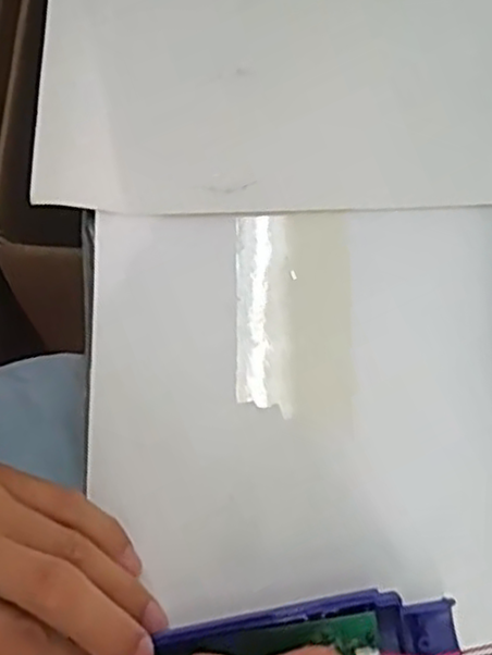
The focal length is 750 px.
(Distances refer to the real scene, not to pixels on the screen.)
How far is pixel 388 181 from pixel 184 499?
179 millimetres

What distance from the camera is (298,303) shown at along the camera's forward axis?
1.208ft

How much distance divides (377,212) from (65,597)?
212 mm

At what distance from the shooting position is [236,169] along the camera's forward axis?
1.198 feet

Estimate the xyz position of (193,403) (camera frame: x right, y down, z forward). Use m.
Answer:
(-0.025, 0.034, 0.366)

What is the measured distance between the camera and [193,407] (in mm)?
366

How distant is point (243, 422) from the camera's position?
1.206 feet

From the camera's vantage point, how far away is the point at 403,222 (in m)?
0.363

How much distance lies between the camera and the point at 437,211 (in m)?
0.362

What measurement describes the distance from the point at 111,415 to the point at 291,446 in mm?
85

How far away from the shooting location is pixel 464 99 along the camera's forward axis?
37.8 centimetres

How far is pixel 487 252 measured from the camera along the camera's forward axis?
1.176 ft

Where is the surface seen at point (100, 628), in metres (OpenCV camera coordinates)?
(-0.050, 0.103, 0.284)

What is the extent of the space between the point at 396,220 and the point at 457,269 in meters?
0.037

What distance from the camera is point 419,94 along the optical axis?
380 mm

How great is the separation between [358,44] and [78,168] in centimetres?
16.3

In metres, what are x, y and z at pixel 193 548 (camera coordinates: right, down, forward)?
(-0.023, 0.096, 0.353)

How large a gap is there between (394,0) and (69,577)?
12.63 inches
